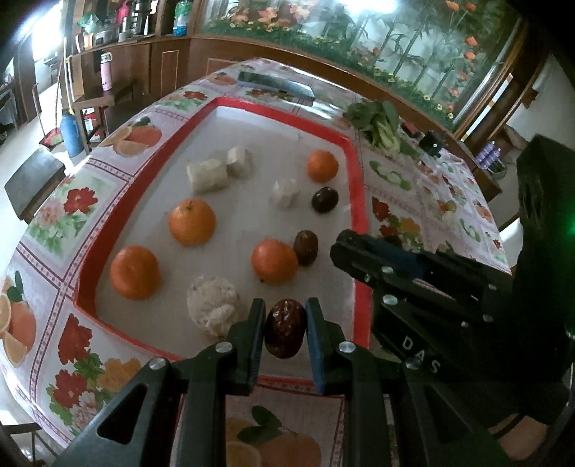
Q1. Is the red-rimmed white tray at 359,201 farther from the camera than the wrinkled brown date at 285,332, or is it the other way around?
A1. red-rimmed white tray

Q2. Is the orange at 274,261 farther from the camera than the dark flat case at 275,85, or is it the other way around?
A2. dark flat case

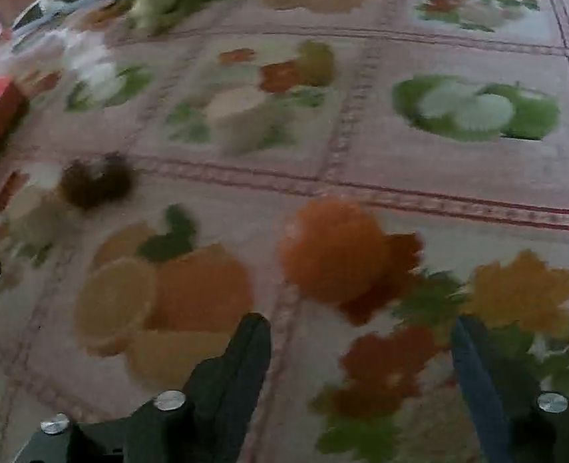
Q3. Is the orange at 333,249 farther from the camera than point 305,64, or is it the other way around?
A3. point 305,64

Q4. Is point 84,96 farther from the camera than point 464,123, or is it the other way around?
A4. point 84,96

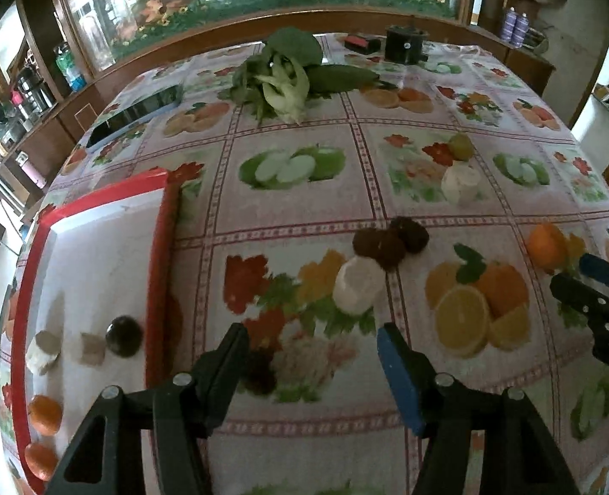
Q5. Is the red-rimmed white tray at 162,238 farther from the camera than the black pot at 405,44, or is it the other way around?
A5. black pot

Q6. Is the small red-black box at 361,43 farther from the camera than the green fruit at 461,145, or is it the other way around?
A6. small red-black box

